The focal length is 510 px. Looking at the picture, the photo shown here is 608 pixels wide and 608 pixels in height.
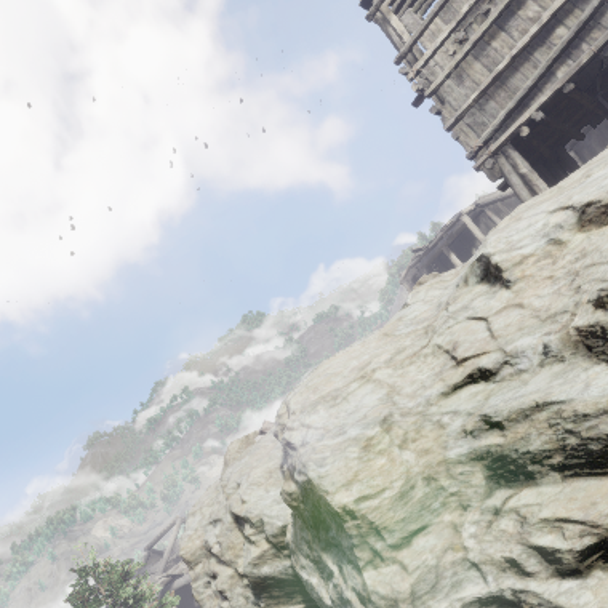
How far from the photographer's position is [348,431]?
18.4ft

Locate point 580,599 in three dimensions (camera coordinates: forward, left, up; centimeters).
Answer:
(406, -221, -240)

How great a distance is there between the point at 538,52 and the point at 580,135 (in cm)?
328

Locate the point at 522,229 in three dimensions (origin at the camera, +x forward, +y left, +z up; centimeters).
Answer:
(641, -245, 77)

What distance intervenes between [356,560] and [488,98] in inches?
474

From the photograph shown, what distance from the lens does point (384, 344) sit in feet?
23.2

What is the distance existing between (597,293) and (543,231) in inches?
59.2

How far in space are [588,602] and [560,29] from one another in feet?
40.4

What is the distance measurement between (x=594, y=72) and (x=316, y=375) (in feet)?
42.4

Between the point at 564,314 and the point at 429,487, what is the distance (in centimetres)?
207

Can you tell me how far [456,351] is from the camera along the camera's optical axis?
5.81 metres

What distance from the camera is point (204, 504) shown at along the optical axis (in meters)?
12.5

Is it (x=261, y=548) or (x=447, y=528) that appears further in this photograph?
(x=261, y=548)

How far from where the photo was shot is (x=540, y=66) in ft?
42.4

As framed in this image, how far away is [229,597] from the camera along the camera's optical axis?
9.97 m

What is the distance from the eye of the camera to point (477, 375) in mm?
5514

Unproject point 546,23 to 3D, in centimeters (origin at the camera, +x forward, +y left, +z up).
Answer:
(1285, -508, 582)

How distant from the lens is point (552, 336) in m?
5.05

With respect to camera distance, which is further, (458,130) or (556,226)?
(458,130)

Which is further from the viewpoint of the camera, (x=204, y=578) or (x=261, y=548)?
(x=204, y=578)

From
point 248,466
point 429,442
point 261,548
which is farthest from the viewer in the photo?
point 248,466

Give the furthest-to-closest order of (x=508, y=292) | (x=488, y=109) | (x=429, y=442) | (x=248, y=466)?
(x=488, y=109) > (x=248, y=466) > (x=508, y=292) > (x=429, y=442)

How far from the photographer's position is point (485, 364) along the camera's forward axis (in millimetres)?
5453
